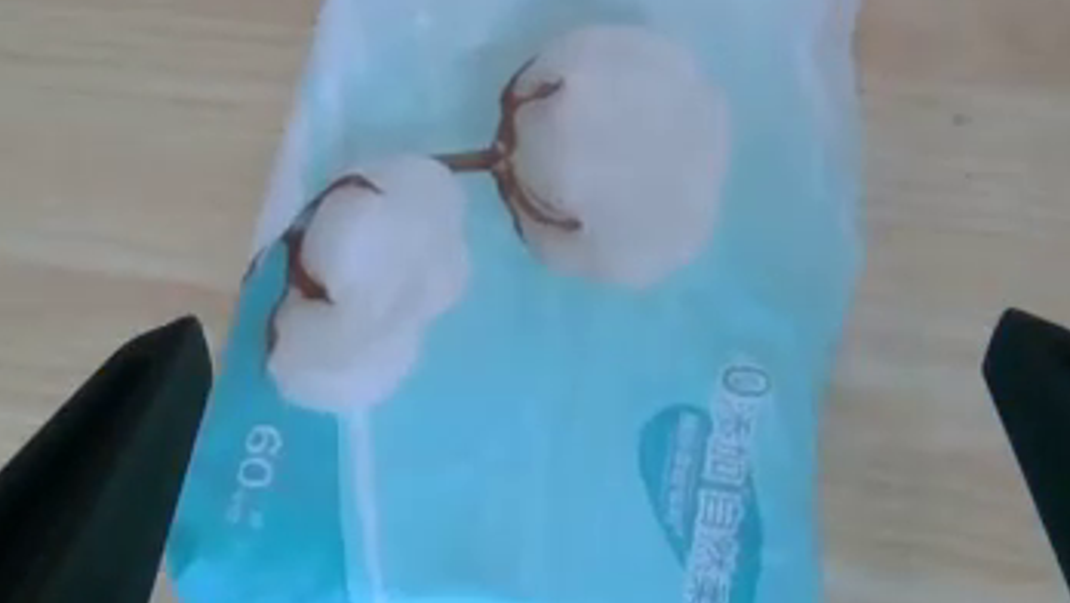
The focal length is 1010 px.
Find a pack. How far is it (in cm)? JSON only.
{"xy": [536, 296], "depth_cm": 16.7}
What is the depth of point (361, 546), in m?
0.163
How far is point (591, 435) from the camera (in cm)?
16.1
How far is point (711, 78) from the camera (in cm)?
17.6
